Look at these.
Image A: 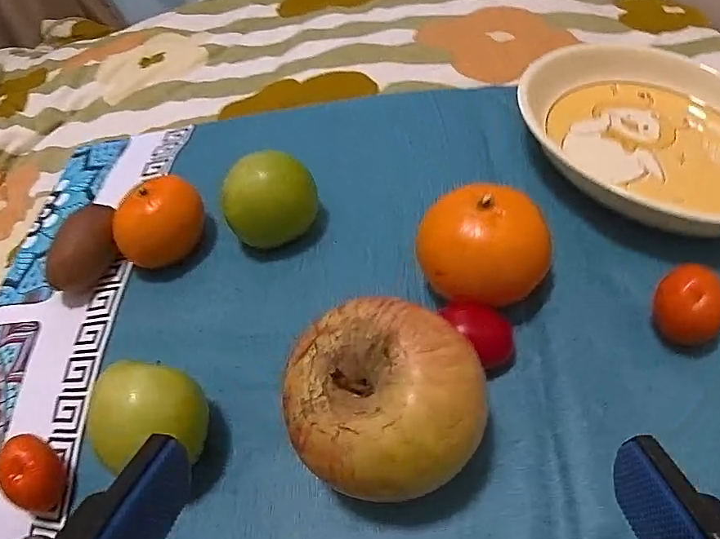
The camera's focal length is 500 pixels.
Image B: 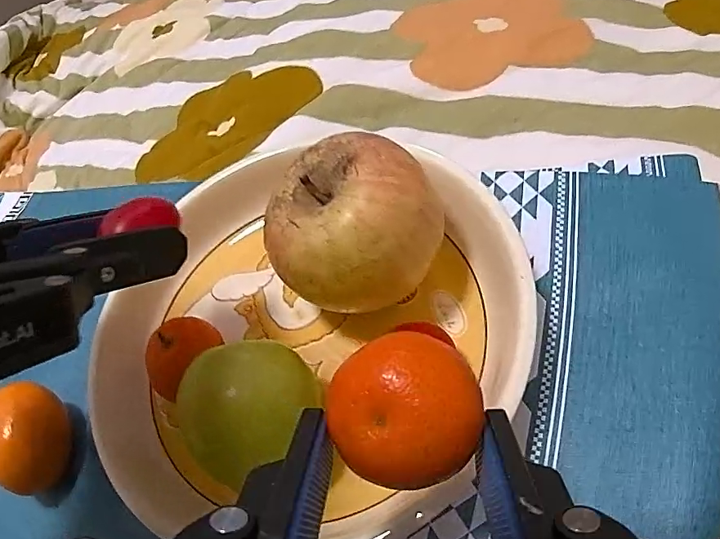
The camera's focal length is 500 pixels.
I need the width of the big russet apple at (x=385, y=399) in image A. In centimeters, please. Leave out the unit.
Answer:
6.9
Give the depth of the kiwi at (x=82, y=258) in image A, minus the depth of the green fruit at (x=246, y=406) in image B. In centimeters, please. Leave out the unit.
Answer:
10.1
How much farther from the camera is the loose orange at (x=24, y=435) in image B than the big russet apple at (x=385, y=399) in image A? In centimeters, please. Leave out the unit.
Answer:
3.1
